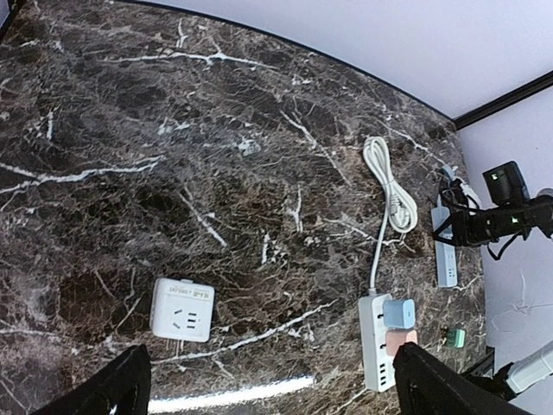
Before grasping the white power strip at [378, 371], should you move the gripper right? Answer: Yes.
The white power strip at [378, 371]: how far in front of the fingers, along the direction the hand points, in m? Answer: 0.190
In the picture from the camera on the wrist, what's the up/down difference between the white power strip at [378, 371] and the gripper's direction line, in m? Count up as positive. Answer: -0.296
